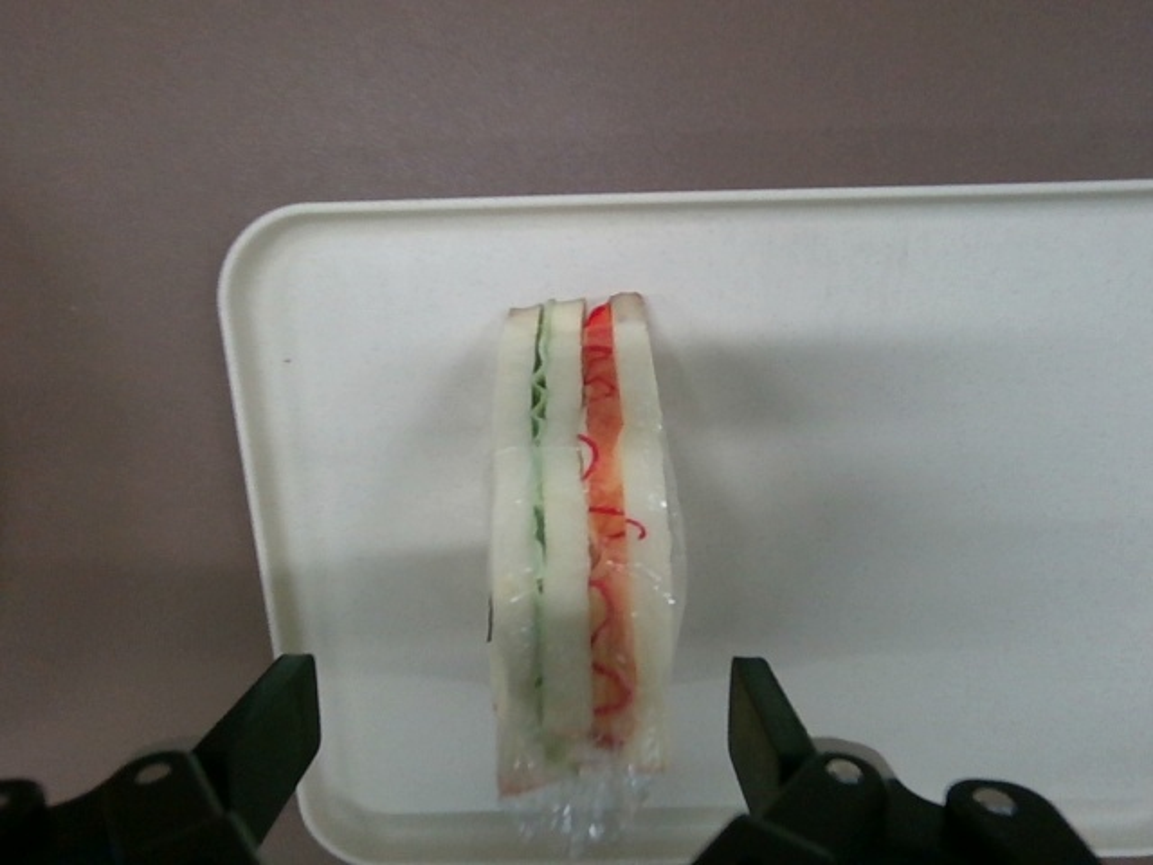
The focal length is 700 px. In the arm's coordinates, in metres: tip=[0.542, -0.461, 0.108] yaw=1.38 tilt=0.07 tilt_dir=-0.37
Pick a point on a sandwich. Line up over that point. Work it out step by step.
Sandwich: at (588, 539)
Spot straight below the gripper: (531, 654)
Offset right in the picture ~ 0.015 m
Offset up in the picture ~ 0.024 m
Picture right, in the arm's axes = (cos(yaw), sin(yaw)) = (cos(1.38), sin(1.38)) = (0.190, 0.982)
Picture up, in the arm's axes = (-sin(yaw), cos(yaw)) = (-0.982, 0.190)
Move = offset right * picture right + offset up * picture up = 0.015 * (0.190, 0.982) + 0.024 * (-0.982, 0.190) = (-0.021, 0.019) m
Goal = tip + move = (0.542, -0.461) + (-0.021, 0.019) = (0.521, -0.442) m
Length of the move = sqrt((-0.021)**2 + 0.019**2) = 0.028 m
Lined up before the move (within 0.02 m)? 0.028 >= 0.02, so no
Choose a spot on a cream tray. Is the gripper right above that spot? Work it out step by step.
Cream tray: at (899, 453)
Spot straight below the gripper: (531, 654)
Offset right in the picture ~ 0.130 m
Offset up in the picture ~ 0.025 m
Picture right, in the arm's axes = (cos(yaw), sin(yaw)) = (cos(1.38), sin(1.38)) = (0.190, 0.982)
Picture up, in the arm's axes = (-sin(yaw), cos(yaw)) = (-0.982, 0.190)
Move = offset right * picture right + offset up * picture up = 0.130 * (0.190, 0.982) + 0.025 * (-0.982, 0.190) = (0.000, 0.132) m
Goal = tip + move = (0.542, -0.461) + (0.000, 0.132) = (0.542, -0.329) m
Length of the move = sqrt(0.000**2 + 0.132**2) = 0.132 m
Lined up (within 0.02 m)? 0.132 >= 0.02, so no
